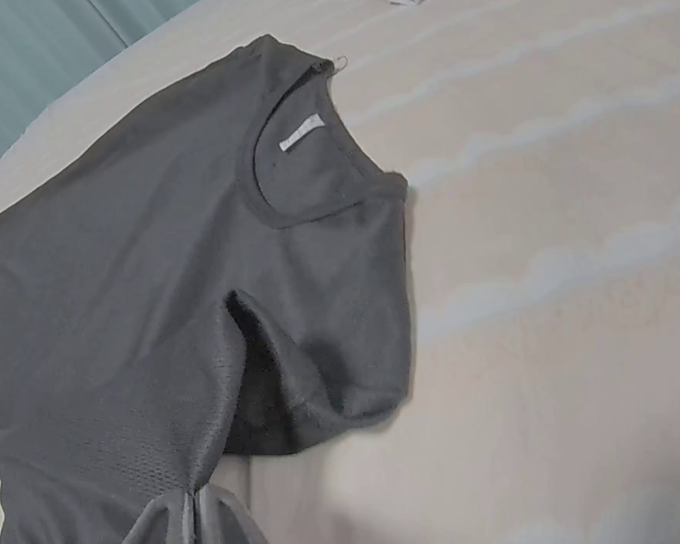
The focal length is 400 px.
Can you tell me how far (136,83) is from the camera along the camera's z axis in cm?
61.7

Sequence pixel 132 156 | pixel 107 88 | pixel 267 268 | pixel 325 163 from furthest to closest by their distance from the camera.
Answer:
pixel 107 88, pixel 132 156, pixel 325 163, pixel 267 268

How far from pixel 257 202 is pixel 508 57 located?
6.79 inches

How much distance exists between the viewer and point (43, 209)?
36.2 cm

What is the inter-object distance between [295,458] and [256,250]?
0.094 metres

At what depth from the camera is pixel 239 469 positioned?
12.2 centimetres

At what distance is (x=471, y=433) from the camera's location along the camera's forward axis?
11.4 centimetres

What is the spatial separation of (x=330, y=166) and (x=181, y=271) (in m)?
0.097

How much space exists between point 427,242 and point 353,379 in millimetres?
63

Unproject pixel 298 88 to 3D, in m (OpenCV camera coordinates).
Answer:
(-0.024, -0.137, 0.294)

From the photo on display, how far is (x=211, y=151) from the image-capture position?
0.925ft

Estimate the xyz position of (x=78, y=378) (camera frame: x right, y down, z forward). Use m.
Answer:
(-0.125, 0.054, 0.166)

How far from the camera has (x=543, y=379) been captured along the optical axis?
0.116 metres

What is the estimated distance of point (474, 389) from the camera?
12.2cm

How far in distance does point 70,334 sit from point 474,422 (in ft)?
0.666

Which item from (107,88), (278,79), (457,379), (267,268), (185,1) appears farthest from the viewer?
(185,1)

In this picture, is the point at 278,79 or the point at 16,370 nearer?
the point at 16,370

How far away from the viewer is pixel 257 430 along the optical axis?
0.381 ft

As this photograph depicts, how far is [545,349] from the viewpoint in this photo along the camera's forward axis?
122 millimetres

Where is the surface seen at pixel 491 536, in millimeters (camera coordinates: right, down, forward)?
(43, 65, 96)

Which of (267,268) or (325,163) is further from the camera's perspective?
(325,163)

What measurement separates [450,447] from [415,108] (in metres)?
0.181

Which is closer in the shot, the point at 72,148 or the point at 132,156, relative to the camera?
the point at 132,156
